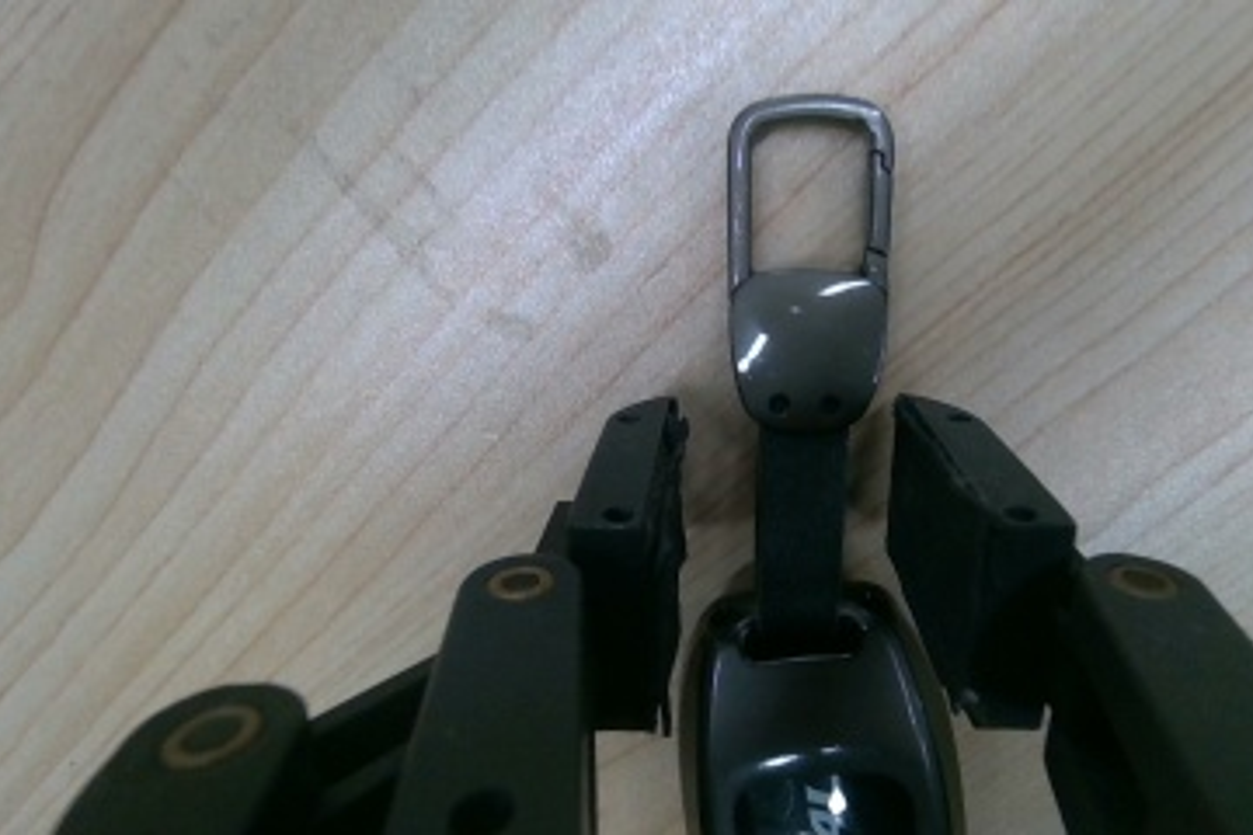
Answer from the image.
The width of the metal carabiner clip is 0.021 m.
